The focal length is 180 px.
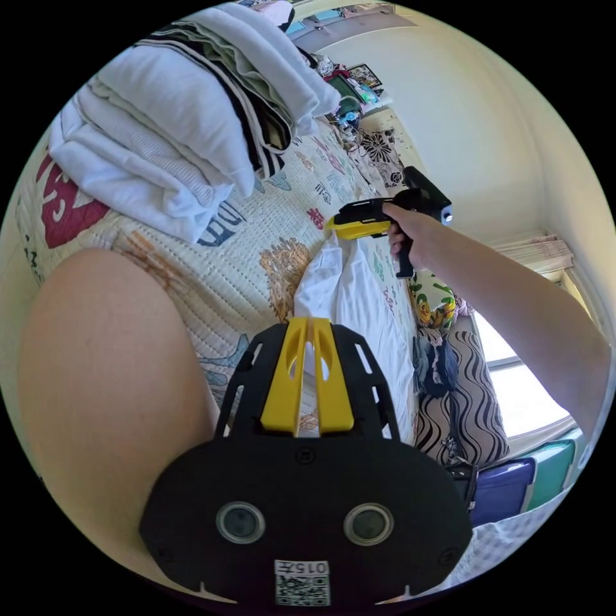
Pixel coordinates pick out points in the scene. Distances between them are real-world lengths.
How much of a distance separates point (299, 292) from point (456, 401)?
143.8cm

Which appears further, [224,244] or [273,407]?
[224,244]

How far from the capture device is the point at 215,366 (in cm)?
17.3

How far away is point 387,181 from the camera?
5.167 ft

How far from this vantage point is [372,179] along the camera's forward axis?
4.350 feet

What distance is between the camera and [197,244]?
0.136 meters

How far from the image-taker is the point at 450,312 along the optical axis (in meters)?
1.310

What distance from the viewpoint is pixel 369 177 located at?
1277mm

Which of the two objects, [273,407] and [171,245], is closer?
[273,407]

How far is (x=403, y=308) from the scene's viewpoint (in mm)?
972

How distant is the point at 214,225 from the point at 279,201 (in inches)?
6.28

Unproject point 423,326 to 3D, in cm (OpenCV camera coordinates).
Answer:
(107.2, 12.1, 149.4)

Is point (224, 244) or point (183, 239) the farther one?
point (224, 244)

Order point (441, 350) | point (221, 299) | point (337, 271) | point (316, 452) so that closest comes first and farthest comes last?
point (316, 452)
point (221, 299)
point (337, 271)
point (441, 350)

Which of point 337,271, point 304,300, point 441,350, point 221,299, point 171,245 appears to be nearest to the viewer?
point 171,245

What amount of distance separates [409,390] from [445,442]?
0.609 m

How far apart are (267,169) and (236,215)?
0.076 metres

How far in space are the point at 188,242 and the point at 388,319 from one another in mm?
596

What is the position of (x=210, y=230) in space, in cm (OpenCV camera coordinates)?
(-10.0, -8.5, 15.4)

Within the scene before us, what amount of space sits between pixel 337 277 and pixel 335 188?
38.2 centimetres

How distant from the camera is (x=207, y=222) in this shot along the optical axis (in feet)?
0.477

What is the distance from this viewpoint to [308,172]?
382 millimetres

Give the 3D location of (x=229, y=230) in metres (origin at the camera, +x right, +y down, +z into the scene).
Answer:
(-0.090, -0.093, 0.177)
